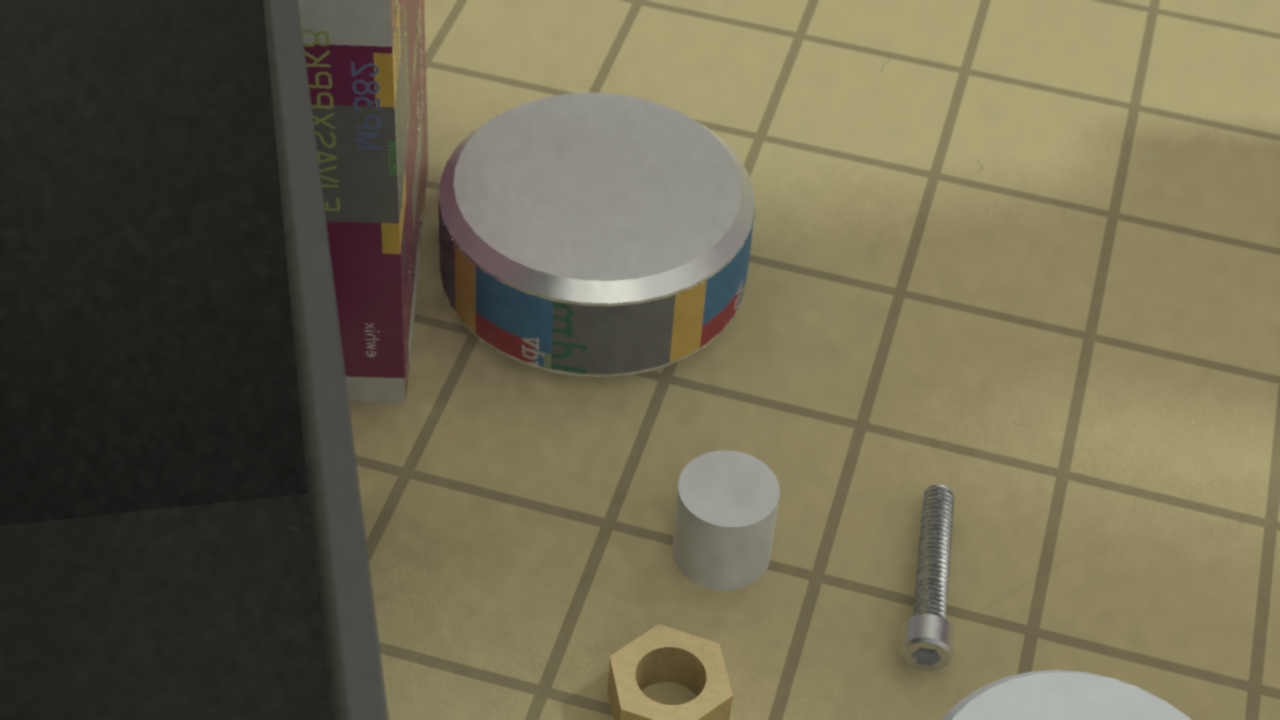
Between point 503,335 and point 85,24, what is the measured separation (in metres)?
0.17

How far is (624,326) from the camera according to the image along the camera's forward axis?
54.9 cm

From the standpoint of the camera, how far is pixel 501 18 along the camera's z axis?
67.7 cm

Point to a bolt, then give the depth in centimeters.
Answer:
[931,587], 51.1 centimeters

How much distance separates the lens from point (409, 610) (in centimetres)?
51.0

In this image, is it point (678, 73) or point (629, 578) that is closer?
point (629, 578)

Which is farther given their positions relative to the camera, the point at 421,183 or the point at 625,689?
the point at 421,183

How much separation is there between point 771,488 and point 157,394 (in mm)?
146

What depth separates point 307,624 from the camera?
501 mm

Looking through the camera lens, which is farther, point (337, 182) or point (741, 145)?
point (741, 145)

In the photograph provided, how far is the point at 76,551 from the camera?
1.683 feet

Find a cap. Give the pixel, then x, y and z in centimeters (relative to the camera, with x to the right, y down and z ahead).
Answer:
(725, 520), at (2.0, 3.8, 50.3)

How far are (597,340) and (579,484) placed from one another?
39 mm

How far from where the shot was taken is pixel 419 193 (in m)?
0.59

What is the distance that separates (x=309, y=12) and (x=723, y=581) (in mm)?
167

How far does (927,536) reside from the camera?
20.57 inches

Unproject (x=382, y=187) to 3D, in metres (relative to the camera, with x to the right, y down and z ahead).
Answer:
(-0.061, -0.041, 0.503)

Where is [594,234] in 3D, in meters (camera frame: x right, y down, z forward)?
(-0.012, -0.033, 0.555)

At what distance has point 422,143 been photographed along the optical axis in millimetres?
593
